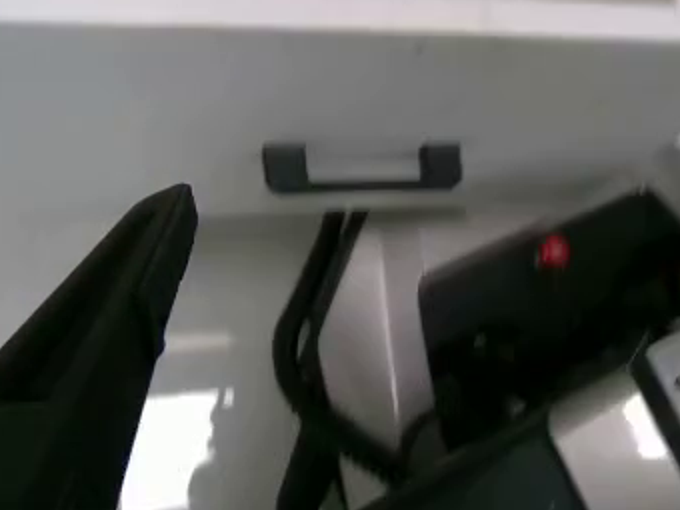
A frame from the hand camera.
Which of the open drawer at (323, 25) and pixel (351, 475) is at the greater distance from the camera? pixel (351, 475)
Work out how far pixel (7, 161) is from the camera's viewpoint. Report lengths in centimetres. 30.7
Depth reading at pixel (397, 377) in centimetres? 52.6
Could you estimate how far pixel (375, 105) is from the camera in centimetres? 28.6
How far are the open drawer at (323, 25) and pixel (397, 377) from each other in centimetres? 35.5
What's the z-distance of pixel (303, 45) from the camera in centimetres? 23.1
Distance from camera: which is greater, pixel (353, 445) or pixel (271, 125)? pixel (353, 445)
